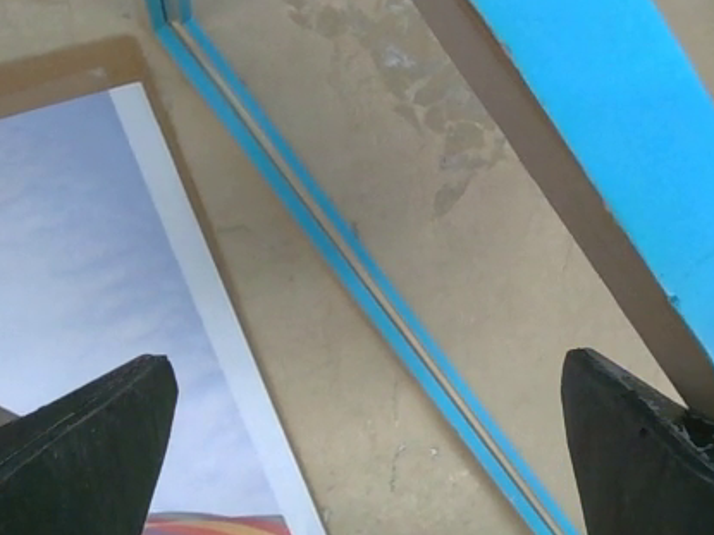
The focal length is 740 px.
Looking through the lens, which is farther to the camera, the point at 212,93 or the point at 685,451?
the point at 212,93

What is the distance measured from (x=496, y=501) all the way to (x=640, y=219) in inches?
15.15

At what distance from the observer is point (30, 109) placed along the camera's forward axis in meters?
0.37

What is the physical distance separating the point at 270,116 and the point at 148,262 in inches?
4.07

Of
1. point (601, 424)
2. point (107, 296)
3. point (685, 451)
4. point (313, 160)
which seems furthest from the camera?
point (313, 160)

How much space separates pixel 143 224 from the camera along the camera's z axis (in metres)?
0.38

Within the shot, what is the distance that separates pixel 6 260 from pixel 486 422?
275 mm

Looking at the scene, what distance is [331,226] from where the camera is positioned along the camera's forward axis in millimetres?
418

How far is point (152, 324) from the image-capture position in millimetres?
378

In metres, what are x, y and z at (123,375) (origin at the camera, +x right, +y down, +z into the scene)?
(-0.040, 0.018, 0.130)

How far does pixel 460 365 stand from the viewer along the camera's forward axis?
0.44m

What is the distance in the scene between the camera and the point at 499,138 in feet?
1.51

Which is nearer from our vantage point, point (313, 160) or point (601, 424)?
point (601, 424)

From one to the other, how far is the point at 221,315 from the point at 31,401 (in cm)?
9.6

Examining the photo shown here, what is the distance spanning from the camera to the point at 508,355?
0.45 m

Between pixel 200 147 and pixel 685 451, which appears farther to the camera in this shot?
pixel 200 147

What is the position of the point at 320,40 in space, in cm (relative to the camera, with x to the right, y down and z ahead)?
(-2.0, -13.1, 42.3)

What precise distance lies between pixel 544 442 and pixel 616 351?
8.1 centimetres

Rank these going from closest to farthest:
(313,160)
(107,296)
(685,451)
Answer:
(685,451) < (107,296) < (313,160)

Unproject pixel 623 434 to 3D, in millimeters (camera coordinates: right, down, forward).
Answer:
(40, 25, 108)

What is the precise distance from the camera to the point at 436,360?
0.44 m

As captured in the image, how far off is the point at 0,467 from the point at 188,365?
0.30m

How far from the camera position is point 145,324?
0.38 meters
